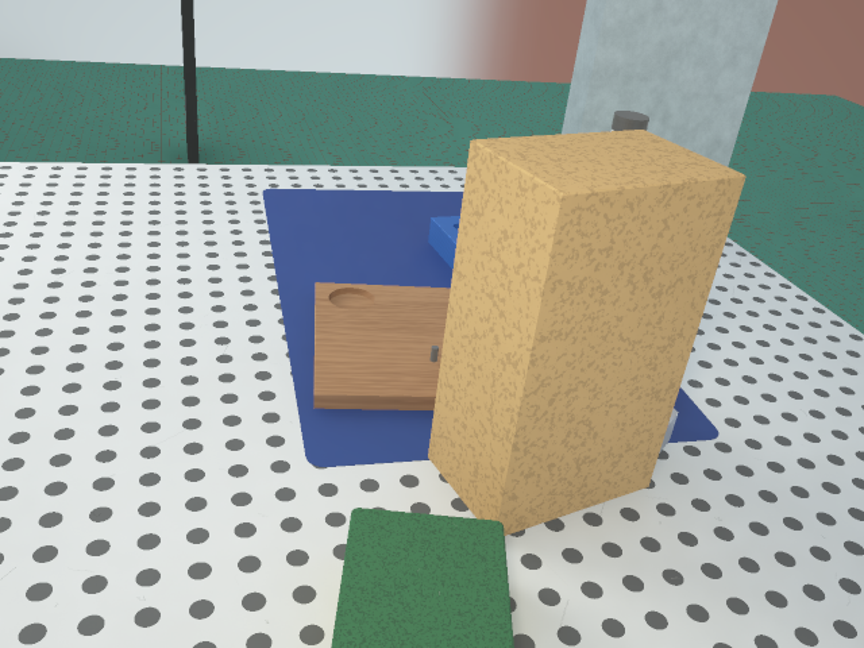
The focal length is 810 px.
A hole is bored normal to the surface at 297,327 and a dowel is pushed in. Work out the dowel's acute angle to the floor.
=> 90 deg
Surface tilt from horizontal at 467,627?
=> 0 deg
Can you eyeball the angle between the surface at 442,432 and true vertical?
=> 0 deg
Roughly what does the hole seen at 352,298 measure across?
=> 33 mm
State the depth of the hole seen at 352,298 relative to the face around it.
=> 5 mm
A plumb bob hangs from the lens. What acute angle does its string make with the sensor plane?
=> 29 deg
